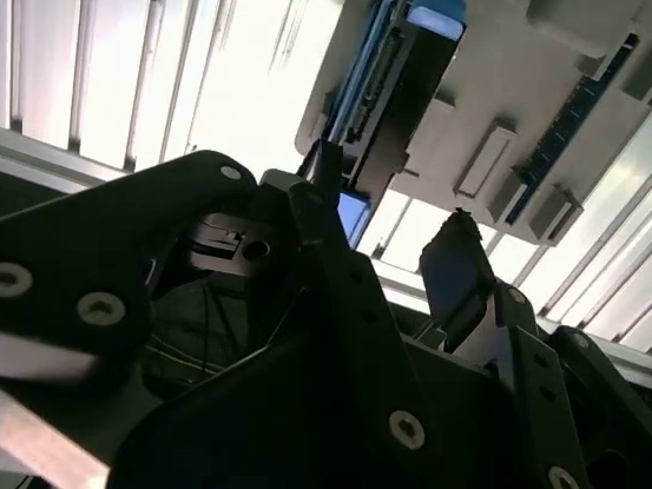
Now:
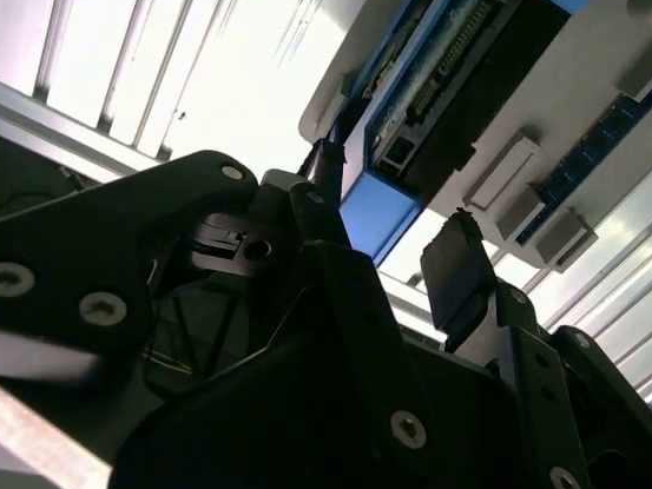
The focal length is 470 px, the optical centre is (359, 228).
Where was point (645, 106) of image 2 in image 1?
[604, 84]
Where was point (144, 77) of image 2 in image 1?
[156, 119]
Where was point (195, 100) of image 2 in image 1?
[202, 133]
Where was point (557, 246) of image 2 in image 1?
[546, 223]
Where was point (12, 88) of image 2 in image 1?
[50, 145]
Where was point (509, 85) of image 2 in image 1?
[424, 100]
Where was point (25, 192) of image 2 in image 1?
hidden
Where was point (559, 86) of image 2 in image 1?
[524, 75]
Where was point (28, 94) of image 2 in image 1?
[64, 148]
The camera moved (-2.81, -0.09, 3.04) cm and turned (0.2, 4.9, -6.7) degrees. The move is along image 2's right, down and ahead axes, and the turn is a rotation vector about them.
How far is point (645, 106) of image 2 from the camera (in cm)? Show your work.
Match in image 1: (604, 84)
Lens distortion: small
With the camera's turn undone = (604, 84) rotated by (-0.2, -4.9, 6.7) degrees = (569, 118)
Shift in x = 569 - 645 = -76 px
Pixels from centre = 569 - 359 = 210 px
Depth = (focal length * move right - pixels from centre * move ahead) / shift = (470 * (-2.81) - 210 * 3.04) / (-76) = (-1320.7 - 638.4) / (-76) = -1959.1 / (-76) = 25.8 cm
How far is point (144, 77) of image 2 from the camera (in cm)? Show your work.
Match in image 1: (156, 119)
Lens distortion: small
With the camera's turn undone = (156, 119) rotated by (-0.2, -4.9, 6.7) degrees = (122, 90)
Shift in x = 122 - 144 = -22 px
Pixels from centre = 122 - 359 = -237 px
Depth = (focal length * move right - pixels from centre * move ahead) / shift = (470 * (-2.81) - (-237) * 3.04) / (-22) = (-1320.7 - (-720.48)) / (-22) = -600.22 / (-22) = 27.3 cm
